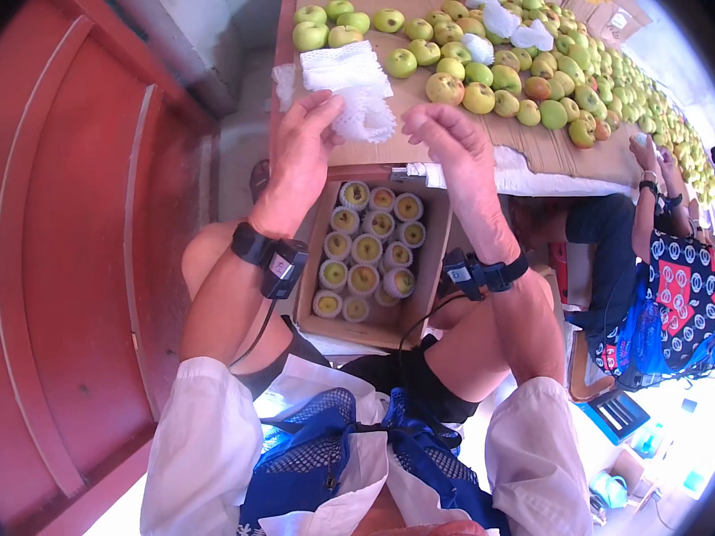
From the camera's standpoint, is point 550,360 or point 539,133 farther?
point 539,133

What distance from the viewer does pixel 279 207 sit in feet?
0.91

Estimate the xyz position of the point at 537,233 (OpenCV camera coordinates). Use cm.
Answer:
(61.4, -12.2, 78.1)

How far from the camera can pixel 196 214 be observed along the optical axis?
72.2 cm

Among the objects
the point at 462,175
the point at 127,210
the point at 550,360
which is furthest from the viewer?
the point at 127,210

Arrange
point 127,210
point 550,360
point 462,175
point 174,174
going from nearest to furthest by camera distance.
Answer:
point 462,175 → point 550,360 → point 127,210 → point 174,174

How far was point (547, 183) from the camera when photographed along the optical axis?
0.42 meters

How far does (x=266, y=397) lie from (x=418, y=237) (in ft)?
1.77

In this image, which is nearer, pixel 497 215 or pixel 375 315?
pixel 497 215

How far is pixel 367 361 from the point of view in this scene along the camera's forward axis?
549 mm

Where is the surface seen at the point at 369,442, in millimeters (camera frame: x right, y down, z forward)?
(15, 177, 239)

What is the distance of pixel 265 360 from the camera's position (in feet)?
1.30

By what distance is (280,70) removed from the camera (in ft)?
1.33

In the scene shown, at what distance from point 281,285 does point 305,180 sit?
0.376 feet

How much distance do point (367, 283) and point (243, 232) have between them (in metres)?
0.46

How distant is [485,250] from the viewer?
27.6cm

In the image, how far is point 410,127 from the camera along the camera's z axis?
0.822 feet

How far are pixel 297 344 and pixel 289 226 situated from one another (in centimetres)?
28.1

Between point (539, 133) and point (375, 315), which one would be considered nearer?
point (539, 133)

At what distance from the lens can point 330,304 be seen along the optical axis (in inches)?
28.25

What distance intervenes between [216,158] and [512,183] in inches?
33.96

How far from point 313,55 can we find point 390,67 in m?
0.14

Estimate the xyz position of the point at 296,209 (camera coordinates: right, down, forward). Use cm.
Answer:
(-6.5, -6.4, 28.9)
